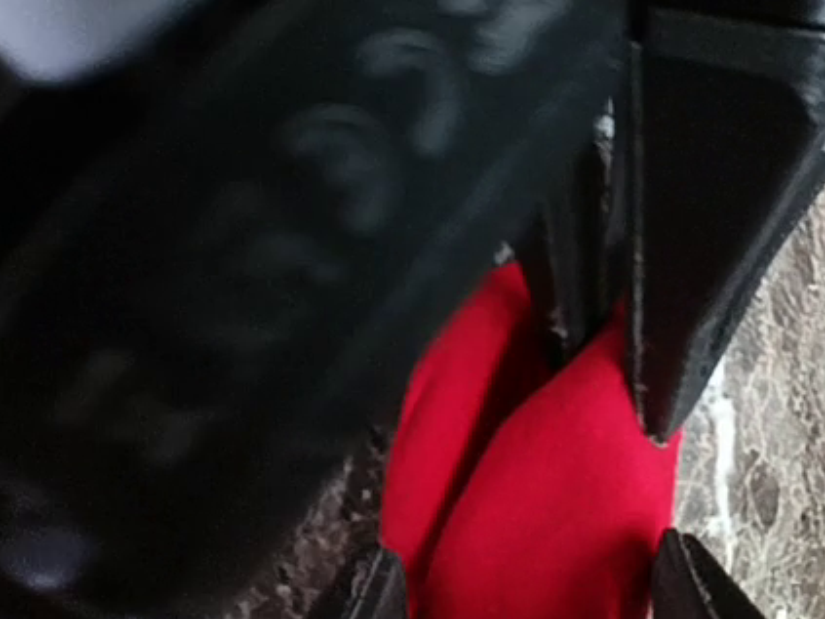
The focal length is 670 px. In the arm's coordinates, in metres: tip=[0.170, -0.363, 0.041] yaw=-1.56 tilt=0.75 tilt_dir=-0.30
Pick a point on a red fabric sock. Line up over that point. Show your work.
Red fabric sock: at (527, 500)
Where the gripper would land: (528, 565)
Offset right in the picture ≈ 0.000 m
Offset up in the picture ≈ 0.010 m
Picture right, in the arm's axes = (cos(yaw), sin(yaw)) = (cos(-1.56), sin(-1.56)) = (0.011, -1.000)
Picture up, in the arm's axes = (-sin(yaw), cos(yaw)) = (1.000, 0.011)
Move = offset right · picture right + offset up · picture up = 0.000 · (0.011, -1.000) + 0.010 · (1.000, 0.011) = (0.010, 0.000) m
New position = tip + move = (0.170, -0.363) + (0.010, 0.000) = (0.180, -0.363) m
Distance to move = √(0.010² + 0.000²) = 0.010 m
Lined up before the move (within 0.02 m)? 0.010 < 0.02, so yes
